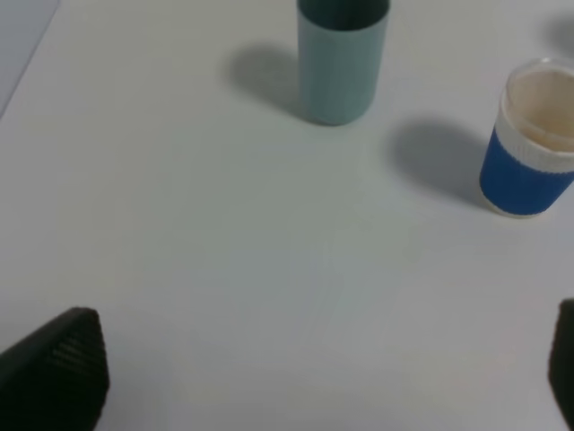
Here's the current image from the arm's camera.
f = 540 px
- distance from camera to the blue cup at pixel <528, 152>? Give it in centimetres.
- 33.2 centimetres.
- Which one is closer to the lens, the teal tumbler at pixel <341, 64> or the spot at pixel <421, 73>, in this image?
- The teal tumbler at pixel <341, 64>.
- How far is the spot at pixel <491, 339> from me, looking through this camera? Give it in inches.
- 13.6 inches.
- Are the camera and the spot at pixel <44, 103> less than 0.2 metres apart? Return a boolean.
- False
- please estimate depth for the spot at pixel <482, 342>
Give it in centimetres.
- 34.3 centimetres.
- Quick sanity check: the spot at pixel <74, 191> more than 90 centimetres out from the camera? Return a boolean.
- False
